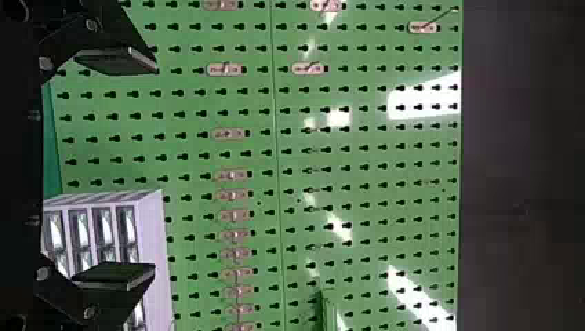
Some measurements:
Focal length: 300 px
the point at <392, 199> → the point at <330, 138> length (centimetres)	23.4
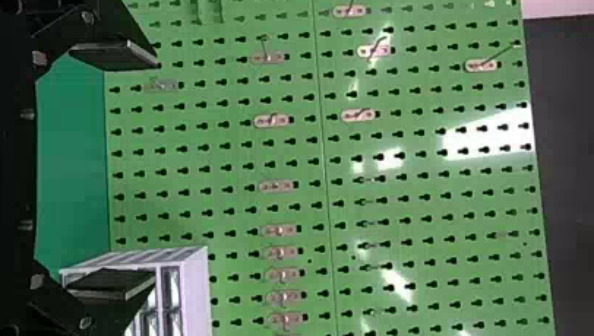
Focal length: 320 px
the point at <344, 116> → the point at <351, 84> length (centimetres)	7.8
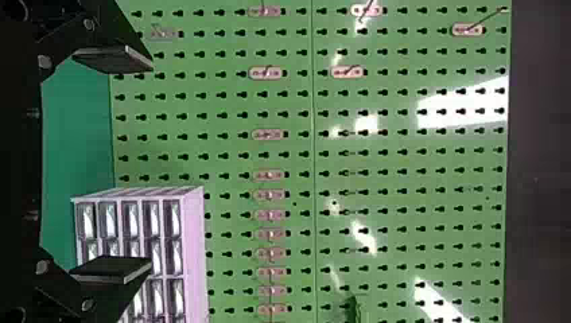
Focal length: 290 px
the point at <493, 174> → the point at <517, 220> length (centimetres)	20.5
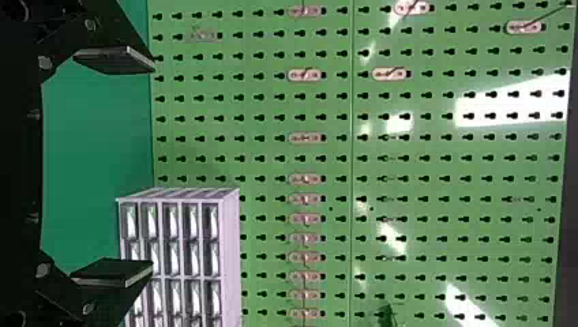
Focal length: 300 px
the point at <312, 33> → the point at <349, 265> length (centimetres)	57.3
